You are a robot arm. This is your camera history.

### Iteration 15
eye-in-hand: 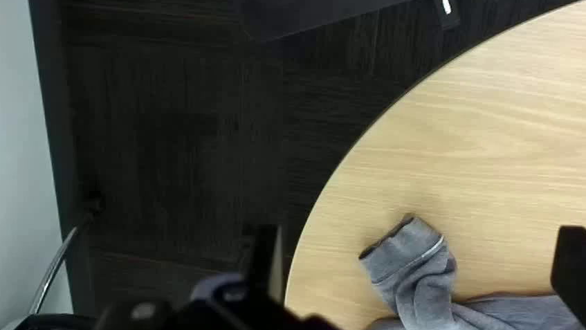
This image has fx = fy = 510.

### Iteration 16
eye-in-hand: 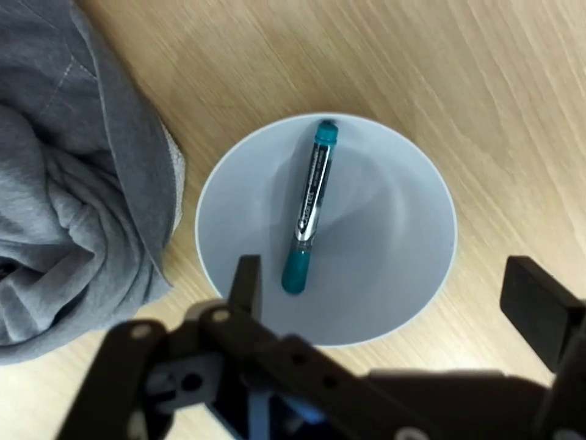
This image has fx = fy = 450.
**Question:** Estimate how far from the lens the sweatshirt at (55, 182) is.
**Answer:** The sweatshirt at (55, 182) sits 29.8 centimeters from the camera.

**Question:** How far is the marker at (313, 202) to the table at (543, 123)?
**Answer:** The segment joining the marker at (313, 202) and the table at (543, 123) has a length of 17.1 centimeters.

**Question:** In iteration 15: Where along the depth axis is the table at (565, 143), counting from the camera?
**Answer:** From the lens, the table at (565, 143) is about 52.4 centimeters away.

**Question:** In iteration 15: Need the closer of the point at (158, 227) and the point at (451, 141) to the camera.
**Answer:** Weighing the point at (158, 227) against the point at (451, 141) for camera distance, the nearer is the point at (451, 141).

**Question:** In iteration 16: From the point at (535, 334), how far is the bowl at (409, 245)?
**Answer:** As the crow flies, the point at (535, 334) to the bowl at (409, 245) is 20.1 centimeters.

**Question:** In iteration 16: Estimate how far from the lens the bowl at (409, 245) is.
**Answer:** Relative to the camera, the bowl at (409, 245) sits at a depth of 33.7 centimeters.

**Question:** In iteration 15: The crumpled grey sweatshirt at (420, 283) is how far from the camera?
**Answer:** The range from the camera to the crumpled grey sweatshirt at (420, 283) is 56.8 centimeters.

